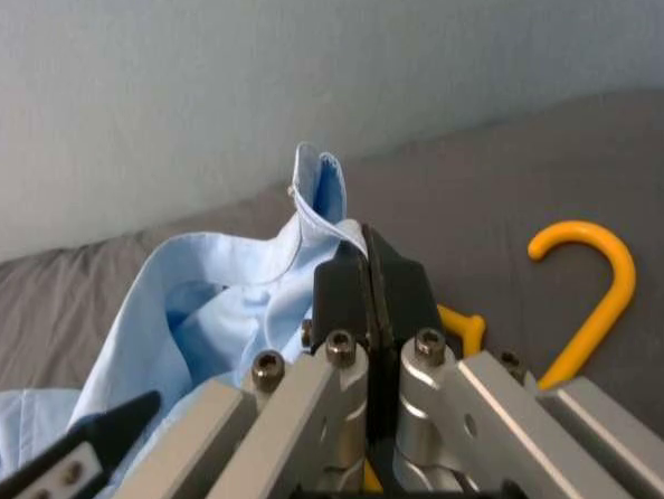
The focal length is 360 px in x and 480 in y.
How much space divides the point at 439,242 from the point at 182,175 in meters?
0.395

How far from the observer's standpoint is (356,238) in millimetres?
138

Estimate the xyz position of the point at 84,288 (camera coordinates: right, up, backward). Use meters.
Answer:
(-0.363, -0.043, -0.522)

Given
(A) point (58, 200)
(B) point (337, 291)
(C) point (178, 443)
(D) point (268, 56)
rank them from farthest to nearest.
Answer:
1. (A) point (58, 200)
2. (D) point (268, 56)
3. (B) point (337, 291)
4. (C) point (178, 443)

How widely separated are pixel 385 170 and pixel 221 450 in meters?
0.371

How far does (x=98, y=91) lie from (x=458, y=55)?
45.6cm

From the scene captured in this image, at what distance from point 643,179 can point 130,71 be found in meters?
0.540

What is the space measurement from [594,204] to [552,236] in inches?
1.96

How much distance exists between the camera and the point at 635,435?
64mm

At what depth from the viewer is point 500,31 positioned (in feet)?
1.147

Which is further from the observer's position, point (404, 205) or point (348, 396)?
point (404, 205)

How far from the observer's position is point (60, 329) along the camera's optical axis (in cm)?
48.3

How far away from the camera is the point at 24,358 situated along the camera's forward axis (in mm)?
487

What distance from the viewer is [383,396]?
99 millimetres

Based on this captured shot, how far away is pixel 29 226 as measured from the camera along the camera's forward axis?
699 mm

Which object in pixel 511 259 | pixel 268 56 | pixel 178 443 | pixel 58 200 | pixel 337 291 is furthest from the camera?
pixel 58 200

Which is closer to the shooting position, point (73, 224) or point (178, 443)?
point (178, 443)

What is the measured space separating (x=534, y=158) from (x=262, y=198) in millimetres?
329

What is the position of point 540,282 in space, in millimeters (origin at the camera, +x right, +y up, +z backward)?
(147, -18, -257)

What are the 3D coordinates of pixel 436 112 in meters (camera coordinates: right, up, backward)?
(0.117, 0.115, -0.409)

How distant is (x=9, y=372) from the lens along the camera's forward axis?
1.589 ft

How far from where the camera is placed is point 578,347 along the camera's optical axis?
21.4 centimetres

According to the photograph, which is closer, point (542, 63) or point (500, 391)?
point (500, 391)
